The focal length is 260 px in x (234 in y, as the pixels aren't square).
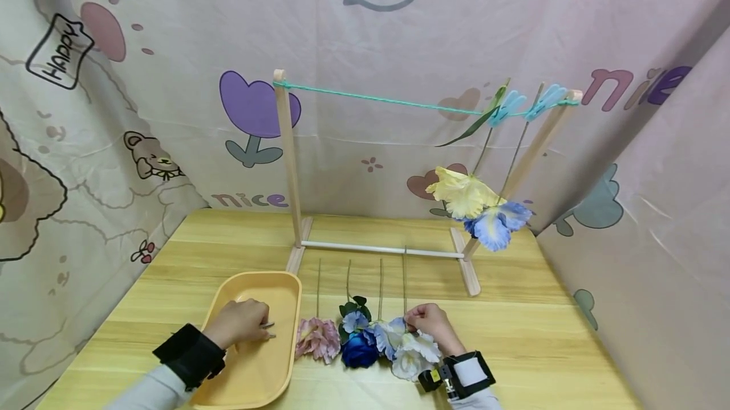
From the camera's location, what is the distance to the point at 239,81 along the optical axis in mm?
453

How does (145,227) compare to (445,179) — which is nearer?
(445,179)

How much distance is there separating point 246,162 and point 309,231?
24.8 cm

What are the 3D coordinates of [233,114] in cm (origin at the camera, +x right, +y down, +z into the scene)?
(-24.4, -19.2, 49.9)

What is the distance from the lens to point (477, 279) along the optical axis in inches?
24.23

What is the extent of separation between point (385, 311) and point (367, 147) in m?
0.388

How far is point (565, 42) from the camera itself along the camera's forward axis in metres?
0.436

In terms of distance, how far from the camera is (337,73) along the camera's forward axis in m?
0.442

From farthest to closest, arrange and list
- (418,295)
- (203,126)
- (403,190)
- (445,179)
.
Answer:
(403,190), (418,295), (203,126), (445,179)

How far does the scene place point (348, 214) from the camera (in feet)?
2.537

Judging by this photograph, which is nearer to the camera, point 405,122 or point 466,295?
point 405,122

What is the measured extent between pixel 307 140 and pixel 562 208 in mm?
676

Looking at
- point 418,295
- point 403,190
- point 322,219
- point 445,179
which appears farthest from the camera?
point 322,219

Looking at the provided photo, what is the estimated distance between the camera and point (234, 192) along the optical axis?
69.0 centimetres

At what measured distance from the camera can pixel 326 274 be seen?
623mm

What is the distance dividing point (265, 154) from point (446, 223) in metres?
0.530

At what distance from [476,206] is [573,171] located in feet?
1.052

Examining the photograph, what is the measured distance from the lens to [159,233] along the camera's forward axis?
650 millimetres

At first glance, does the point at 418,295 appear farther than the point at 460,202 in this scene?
Yes

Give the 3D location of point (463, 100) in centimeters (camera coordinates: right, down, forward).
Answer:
(19.1, -21.9, 48.8)

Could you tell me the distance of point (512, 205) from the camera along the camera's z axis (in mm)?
489

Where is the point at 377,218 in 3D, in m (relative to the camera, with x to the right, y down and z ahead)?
(0.048, 0.042, 0.778)

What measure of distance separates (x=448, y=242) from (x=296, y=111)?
52.0cm
